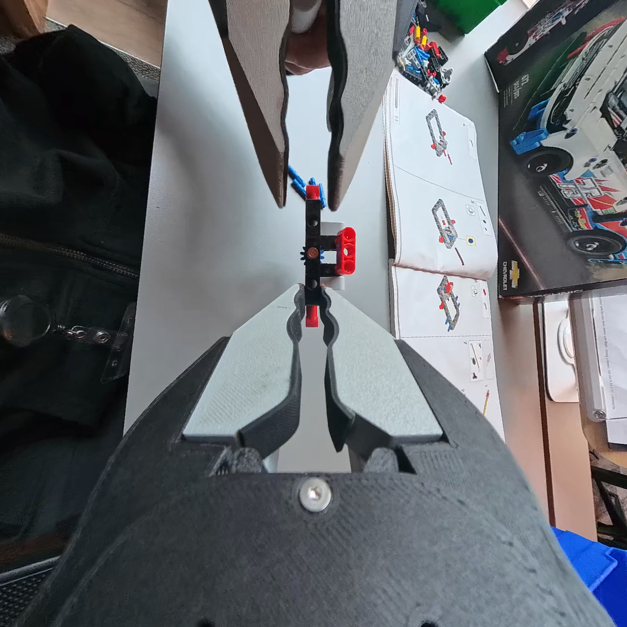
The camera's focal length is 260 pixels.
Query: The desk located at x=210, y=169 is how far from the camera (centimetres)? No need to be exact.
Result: Close to 22 cm.
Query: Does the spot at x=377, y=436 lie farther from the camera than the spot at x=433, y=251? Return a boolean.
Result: False
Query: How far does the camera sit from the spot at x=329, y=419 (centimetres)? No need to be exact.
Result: Maybe 8 cm.
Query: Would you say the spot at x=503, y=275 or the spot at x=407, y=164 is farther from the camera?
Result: The spot at x=503, y=275 sits farther back.
